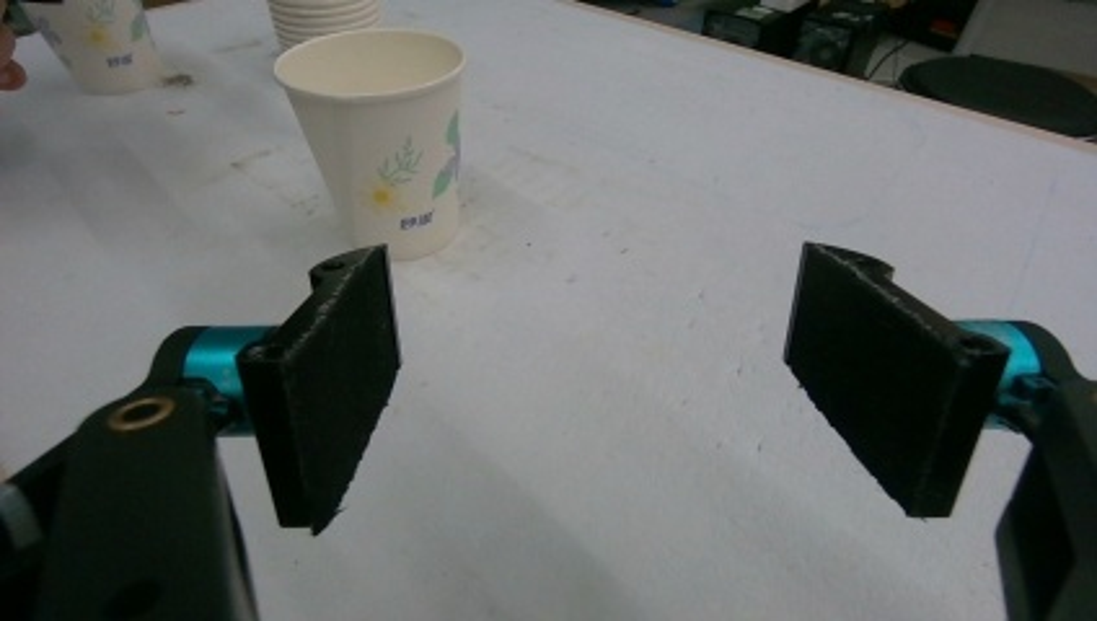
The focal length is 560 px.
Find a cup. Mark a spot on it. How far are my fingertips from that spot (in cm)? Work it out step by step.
Where the fingertips would meet: at (592, 342), depth ≈ 11.2 cm
Cup: at (402, 195), depth ≈ 23.0 cm
Ahead = object depth − fingertip depth = 23.0 − 11.2 = 11.8 cm
Right of the fingertips ≈ -6.8 cm
Down from the fingertips ≈ -5.3 cm
Straight-line distance = √(ahead² + right² + down²) = √(11.8² + (-6.8)² + (-5.3)²) = 14.6 cm
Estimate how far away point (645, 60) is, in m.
0.435
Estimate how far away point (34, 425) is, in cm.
18.9
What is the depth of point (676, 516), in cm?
17.0
